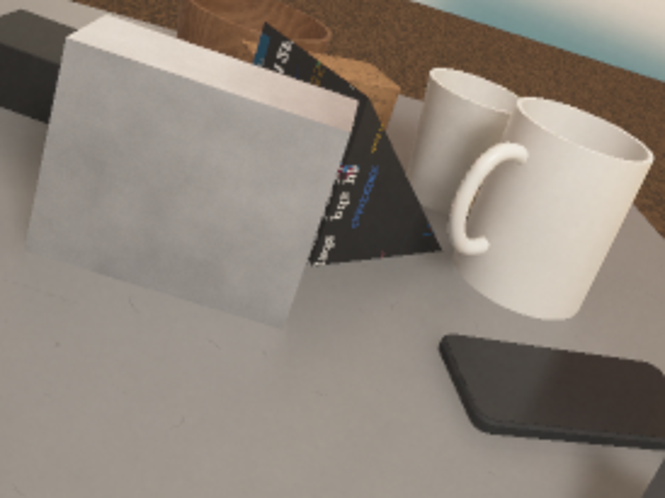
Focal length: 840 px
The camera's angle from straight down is 63 degrees.
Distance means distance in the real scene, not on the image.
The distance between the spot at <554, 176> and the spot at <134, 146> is 9 inches.
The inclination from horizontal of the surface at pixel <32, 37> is 0 degrees.
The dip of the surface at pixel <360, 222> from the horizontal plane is 90 degrees.
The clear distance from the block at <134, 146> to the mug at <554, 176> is 3 inches.
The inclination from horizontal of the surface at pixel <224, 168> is 90 degrees.
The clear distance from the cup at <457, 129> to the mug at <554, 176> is 1 inch.
